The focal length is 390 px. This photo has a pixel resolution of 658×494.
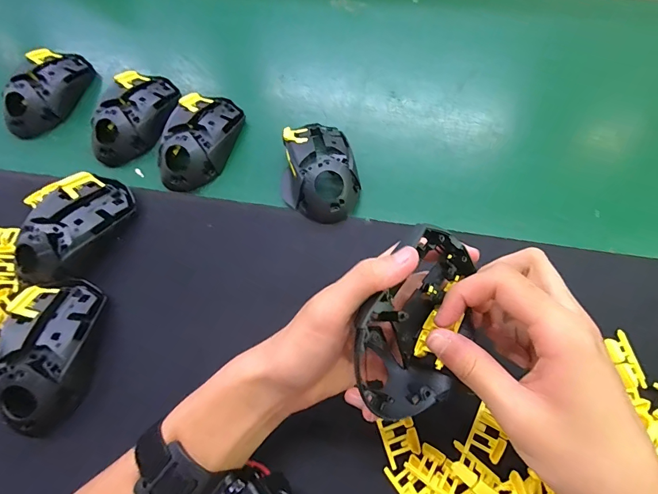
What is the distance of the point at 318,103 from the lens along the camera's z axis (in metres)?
0.441

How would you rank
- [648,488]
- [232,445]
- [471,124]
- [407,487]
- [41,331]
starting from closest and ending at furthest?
[648,488] → [232,445] → [407,487] → [41,331] → [471,124]

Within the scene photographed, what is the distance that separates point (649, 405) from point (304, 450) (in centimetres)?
25.7

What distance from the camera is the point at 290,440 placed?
29.6 centimetres

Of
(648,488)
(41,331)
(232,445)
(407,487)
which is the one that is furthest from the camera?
(41,331)

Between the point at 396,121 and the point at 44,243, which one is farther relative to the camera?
the point at 396,121

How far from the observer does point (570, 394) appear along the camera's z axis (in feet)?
0.570

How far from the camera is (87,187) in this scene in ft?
1.279

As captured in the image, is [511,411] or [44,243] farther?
[44,243]

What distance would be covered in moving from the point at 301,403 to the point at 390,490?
9.7cm

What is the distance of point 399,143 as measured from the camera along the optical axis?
41.0 cm

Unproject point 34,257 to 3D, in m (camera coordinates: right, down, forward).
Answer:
(-0.249, 0.008, 0.357)

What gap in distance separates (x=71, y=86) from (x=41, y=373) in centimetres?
33.4

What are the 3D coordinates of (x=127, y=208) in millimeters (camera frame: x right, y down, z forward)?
(-188, -37, 385)

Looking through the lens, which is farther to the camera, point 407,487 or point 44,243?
point 44,243

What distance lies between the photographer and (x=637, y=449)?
0.167m

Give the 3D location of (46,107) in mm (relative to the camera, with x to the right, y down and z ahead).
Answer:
(-308, -154, 458)

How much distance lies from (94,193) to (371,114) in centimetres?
28.7

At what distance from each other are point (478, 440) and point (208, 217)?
30.3cm

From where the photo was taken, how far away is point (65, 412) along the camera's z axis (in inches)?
12.87

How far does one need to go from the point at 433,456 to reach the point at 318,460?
0.086 metres

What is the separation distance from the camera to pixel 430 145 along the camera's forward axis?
408 mm

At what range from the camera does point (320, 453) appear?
0.967 ft
